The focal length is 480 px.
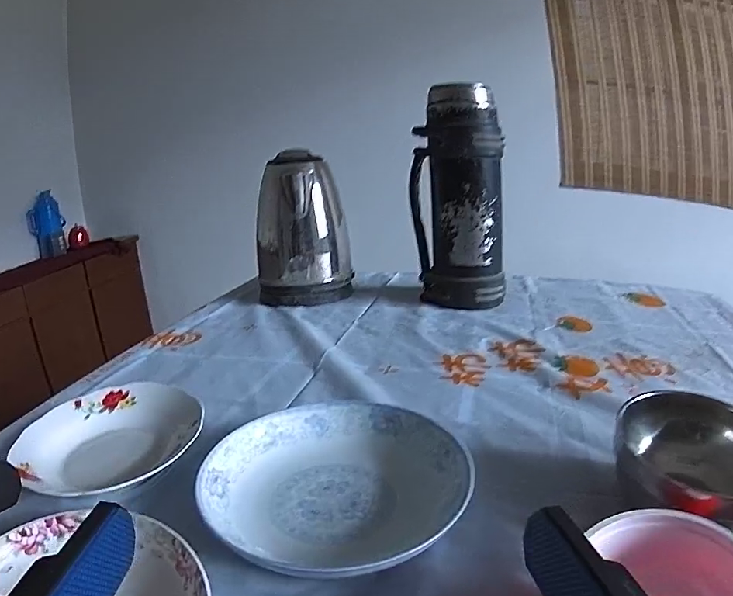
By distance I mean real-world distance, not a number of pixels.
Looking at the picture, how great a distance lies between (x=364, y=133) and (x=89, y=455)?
182.6cm

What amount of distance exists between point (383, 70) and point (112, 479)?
6.266 feet

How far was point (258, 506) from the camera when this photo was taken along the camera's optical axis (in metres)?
0.287

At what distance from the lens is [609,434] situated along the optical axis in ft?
1.169

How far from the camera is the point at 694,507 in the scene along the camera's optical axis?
0.647ft

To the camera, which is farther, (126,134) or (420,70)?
(126,134)

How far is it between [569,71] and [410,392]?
5.891 ft

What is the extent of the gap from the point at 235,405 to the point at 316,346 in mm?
155

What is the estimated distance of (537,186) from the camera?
1.820m

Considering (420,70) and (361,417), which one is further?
(420,70)

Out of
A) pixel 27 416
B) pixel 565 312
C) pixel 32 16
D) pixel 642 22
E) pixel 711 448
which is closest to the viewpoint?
pixel 711 448

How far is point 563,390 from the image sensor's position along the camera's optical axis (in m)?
0.435

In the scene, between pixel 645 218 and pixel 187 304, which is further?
pixel 187 304

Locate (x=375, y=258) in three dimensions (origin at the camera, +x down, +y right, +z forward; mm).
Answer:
(-172, 38, 2092)

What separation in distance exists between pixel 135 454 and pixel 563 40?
2039 mm

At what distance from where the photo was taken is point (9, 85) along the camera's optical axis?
6.277ft

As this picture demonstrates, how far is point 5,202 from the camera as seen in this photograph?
78.15 inches

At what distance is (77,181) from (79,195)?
0.095 m

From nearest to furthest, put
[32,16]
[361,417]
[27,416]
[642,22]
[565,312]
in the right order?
1. [361,417]
2. [27,416]
3. [565,312]
4. [642,22]
5. [32,16]

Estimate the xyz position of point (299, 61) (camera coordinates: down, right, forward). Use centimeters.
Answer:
(-106.4, -27.1, 193.0)

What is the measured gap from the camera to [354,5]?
1.791 meters

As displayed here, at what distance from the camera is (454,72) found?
5.819 feet

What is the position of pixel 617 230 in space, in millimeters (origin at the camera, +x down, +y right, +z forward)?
(-306, 1029, 1764)
